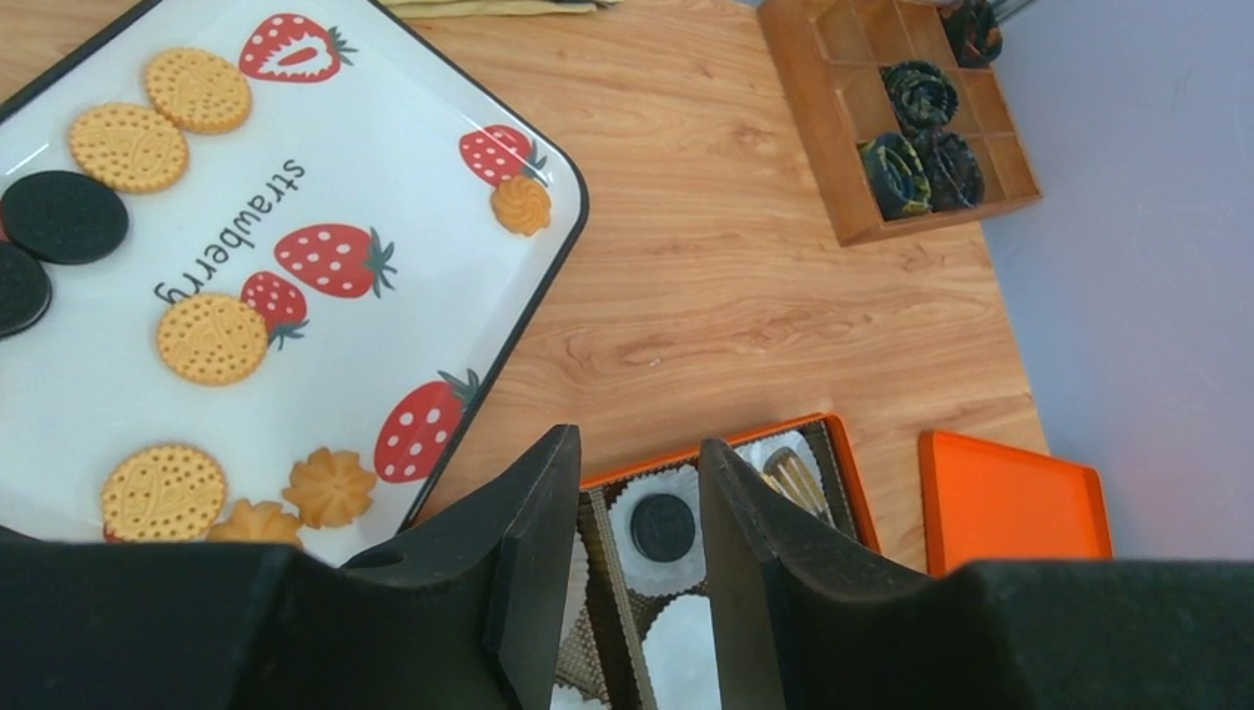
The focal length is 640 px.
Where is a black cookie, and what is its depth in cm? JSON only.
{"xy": [67, 222], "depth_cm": 30.2}
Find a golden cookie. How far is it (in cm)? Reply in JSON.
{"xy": [127, 147], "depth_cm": 32.3}
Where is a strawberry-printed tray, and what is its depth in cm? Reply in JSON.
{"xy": [324, 218], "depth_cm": 37.4}
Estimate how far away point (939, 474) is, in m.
0.600
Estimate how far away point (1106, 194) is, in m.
0.723
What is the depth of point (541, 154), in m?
0.455
